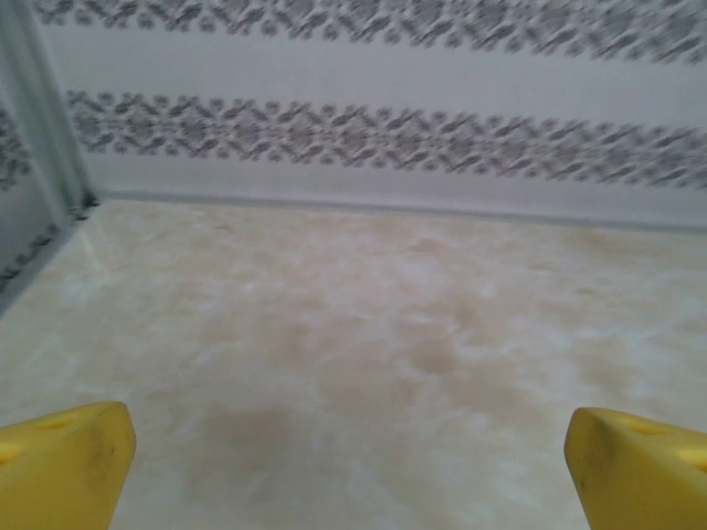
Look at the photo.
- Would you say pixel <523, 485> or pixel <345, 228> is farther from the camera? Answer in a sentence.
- The farther one is pixel <345, 228>.
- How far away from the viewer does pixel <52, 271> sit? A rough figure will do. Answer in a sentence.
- It's 398 mm away.
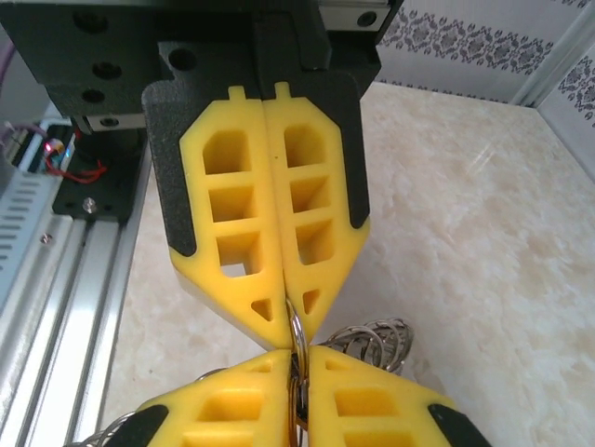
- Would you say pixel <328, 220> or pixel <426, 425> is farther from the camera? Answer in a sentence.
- The farther one is pixel <328, 220>.
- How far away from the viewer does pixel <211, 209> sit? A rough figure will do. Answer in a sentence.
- It's 83 mm away.
